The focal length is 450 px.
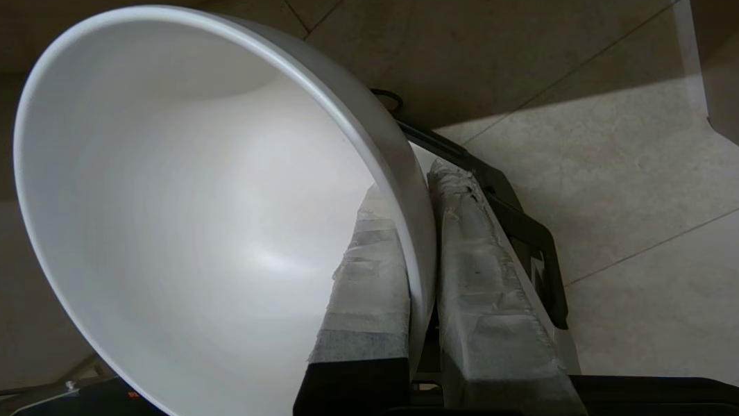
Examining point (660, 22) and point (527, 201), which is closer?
point (660, 22)

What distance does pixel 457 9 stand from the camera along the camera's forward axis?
73.4 cm

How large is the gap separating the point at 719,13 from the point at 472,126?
37.7 centimetres

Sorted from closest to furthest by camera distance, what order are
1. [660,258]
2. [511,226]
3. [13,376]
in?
[511,226], [660,258], [13,376]

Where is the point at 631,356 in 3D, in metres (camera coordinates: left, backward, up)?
(-0.518, -0.862, -0.293)

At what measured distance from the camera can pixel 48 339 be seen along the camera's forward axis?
1029 mm

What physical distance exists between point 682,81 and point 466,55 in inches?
13.01

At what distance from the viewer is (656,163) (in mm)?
718

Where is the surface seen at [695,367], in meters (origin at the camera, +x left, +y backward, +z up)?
(-0.620, -0.825, -0.303)

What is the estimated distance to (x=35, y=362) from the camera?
3.279ft

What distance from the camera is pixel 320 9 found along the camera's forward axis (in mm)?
809

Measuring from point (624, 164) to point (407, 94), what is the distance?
38.9 cm

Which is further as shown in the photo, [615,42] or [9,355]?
[9,355]

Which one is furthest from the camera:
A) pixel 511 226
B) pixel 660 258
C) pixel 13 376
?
pixel 13 376

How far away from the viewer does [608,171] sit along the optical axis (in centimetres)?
74.8

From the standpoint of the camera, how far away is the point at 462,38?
748mm

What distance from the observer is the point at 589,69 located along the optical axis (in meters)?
0.700

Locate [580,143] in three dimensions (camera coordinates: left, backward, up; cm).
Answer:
(-35.7, -74.7, 10.9)

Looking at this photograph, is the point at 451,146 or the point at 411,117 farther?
the point at 411,117

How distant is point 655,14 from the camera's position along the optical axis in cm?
64.2

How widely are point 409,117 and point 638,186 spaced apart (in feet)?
1.347

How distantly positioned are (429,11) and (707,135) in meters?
0.482

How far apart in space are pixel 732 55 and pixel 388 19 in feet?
1.629
